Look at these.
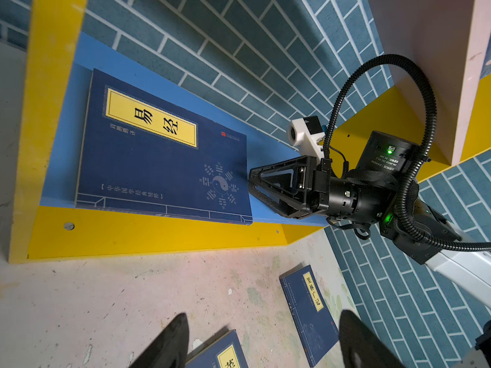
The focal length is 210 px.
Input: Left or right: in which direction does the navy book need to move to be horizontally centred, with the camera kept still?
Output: Right
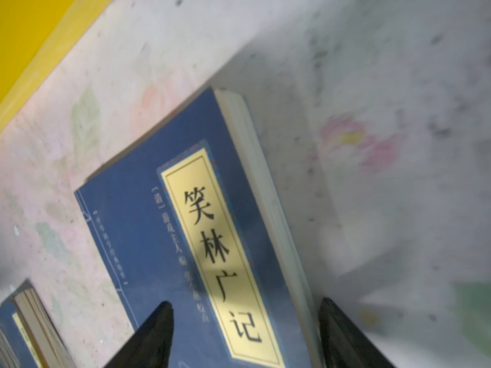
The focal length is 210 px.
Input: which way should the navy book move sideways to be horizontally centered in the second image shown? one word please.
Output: Right
